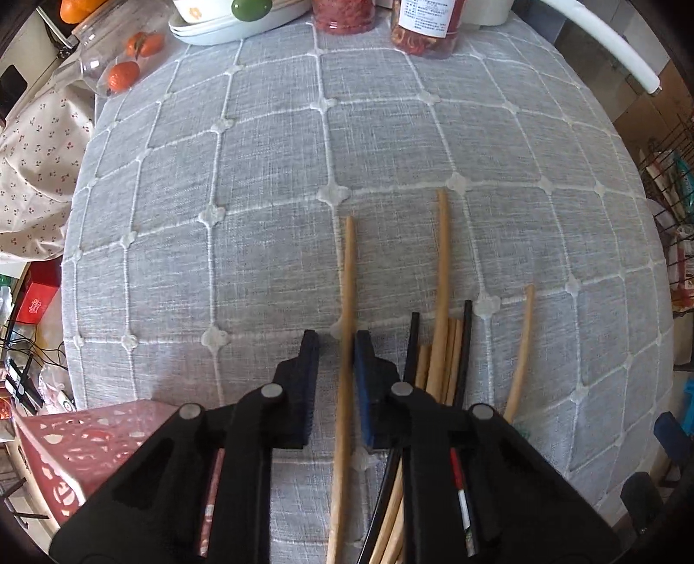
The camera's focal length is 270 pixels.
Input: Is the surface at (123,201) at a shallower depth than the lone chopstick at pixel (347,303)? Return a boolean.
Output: False
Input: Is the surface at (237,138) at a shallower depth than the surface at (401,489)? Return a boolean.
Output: False
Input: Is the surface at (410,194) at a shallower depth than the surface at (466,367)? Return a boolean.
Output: False
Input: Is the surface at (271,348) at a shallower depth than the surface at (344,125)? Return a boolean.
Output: True
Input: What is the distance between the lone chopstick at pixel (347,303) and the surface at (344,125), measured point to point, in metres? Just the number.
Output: 0.106
